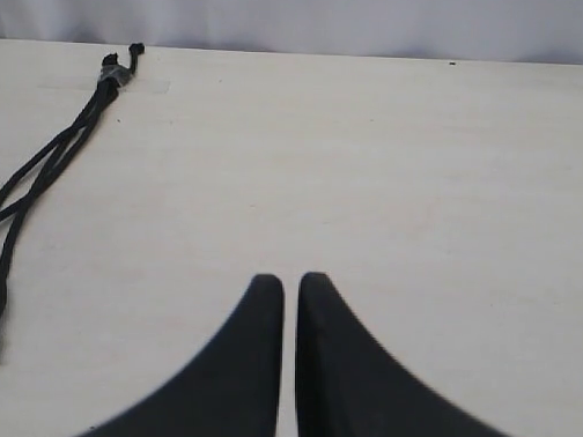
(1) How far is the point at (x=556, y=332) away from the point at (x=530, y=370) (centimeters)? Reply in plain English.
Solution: That's roughly 3.8 cm.
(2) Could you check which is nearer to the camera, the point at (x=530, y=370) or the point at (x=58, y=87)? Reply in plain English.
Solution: I'd say the point at (x=530, y=370).
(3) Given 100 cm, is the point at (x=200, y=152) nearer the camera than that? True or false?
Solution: true
